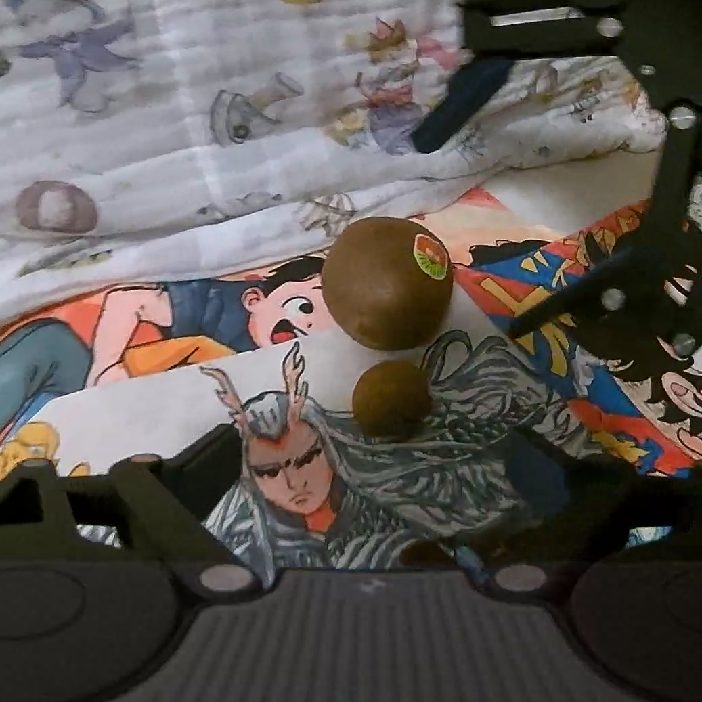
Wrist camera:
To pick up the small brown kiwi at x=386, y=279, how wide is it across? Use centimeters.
Around 5.4 cm.
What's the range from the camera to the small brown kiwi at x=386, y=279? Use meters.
Around 0.195 m.
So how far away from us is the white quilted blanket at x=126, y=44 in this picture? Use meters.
Around 0.163 m.
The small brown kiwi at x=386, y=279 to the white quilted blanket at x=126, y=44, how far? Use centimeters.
Around 14.5 cm.
